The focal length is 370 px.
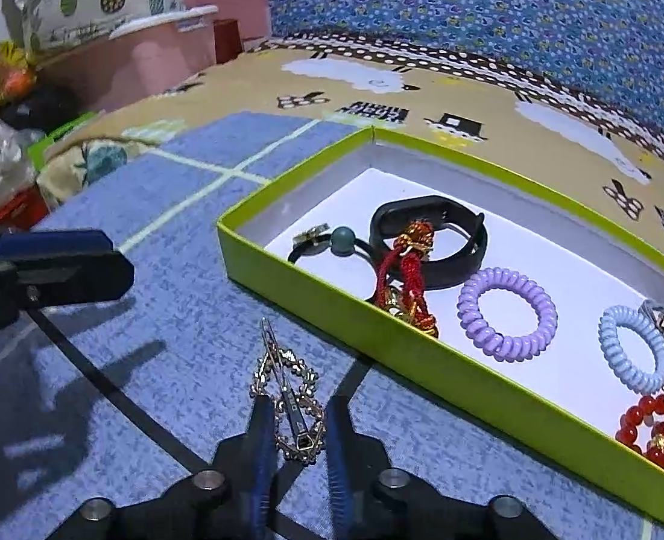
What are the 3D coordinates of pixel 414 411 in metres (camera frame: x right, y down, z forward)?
(0.032, 0.053, 0.133)

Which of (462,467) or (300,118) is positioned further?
(300,118)

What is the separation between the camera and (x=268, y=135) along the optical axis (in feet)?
1.041

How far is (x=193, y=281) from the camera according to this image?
18.1cm

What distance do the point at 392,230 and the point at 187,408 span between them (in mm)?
135

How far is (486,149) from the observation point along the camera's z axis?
491mm

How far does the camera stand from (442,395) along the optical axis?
132 mm

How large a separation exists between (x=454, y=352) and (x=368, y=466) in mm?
50

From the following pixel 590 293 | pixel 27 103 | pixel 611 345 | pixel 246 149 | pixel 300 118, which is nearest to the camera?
pixel 611 345

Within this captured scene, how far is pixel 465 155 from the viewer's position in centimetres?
22.7

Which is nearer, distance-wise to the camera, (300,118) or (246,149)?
(246,149)

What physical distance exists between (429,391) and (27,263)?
153mm

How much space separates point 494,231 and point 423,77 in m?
0.744

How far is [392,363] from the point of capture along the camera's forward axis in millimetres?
139

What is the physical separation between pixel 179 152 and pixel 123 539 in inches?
11.91

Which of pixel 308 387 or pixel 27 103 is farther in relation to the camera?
pixel 27 103

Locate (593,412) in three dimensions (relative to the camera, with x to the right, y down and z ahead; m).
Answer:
(0.120, 0.059, 0.128)

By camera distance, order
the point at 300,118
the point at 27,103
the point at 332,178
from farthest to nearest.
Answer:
the point at 27,103, the point at 300,118, the point at 332,178

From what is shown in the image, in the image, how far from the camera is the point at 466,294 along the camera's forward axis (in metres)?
0.168

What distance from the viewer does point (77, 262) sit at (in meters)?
0.104

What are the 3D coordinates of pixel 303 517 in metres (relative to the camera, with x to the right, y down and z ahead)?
(-0.008, 0.080, 0.101)

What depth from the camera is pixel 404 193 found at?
0.245 meters

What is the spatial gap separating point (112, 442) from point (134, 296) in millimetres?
81
